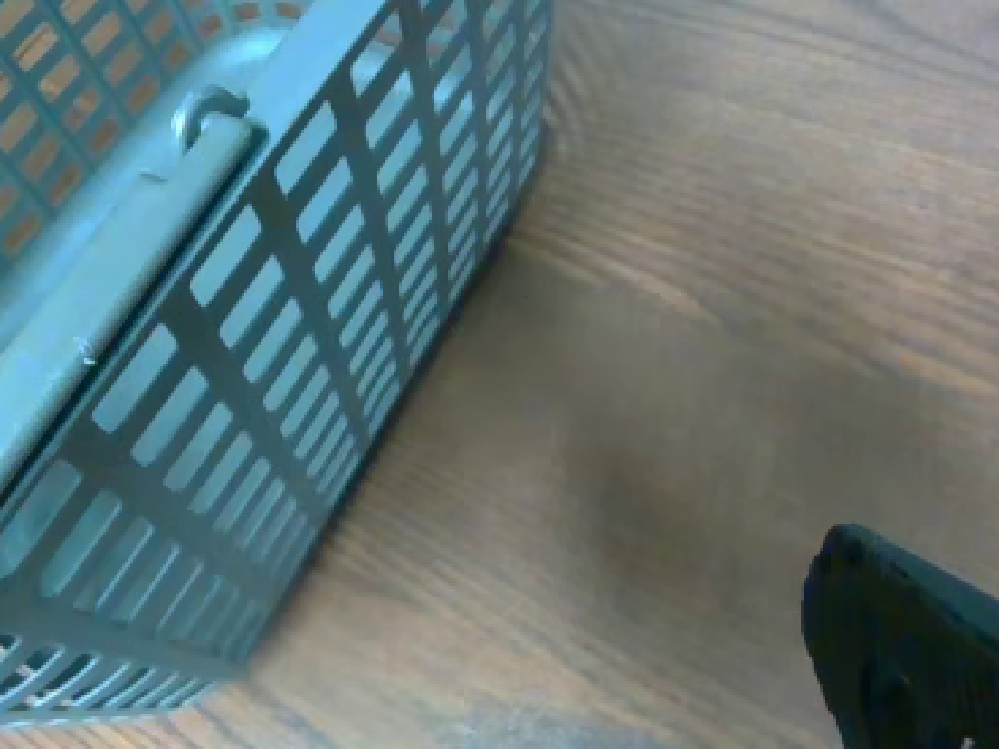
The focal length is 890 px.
> Does the basket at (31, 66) appear on the left or right relative to the tool tip?
Left, no doubt.
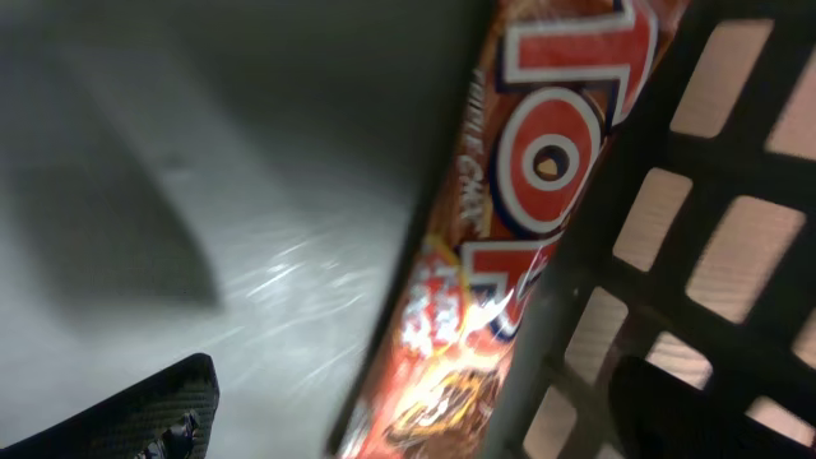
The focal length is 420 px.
> Does the glossy red snack pack appear on the left or right relative to the tool tip?
Right, no doubt.
